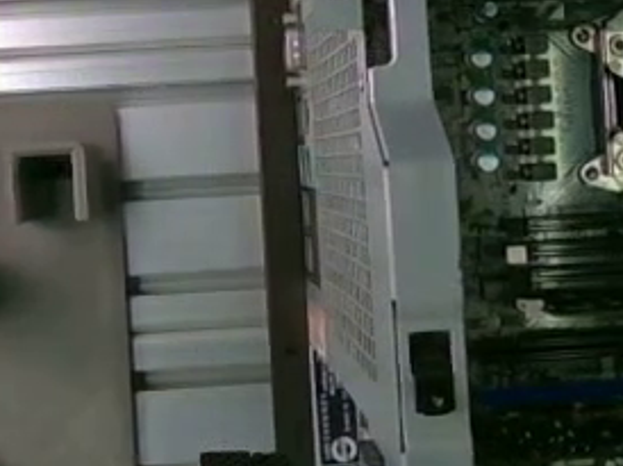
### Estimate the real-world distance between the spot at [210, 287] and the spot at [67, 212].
0.068 m

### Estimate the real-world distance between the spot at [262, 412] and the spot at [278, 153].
0.110 m

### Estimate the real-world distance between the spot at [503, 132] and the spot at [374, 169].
0.161 m

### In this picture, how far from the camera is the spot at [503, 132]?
0.373 m

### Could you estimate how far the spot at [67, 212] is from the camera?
0.357 m

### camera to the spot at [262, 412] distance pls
0.389 m

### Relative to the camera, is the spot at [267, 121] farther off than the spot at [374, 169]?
Yep

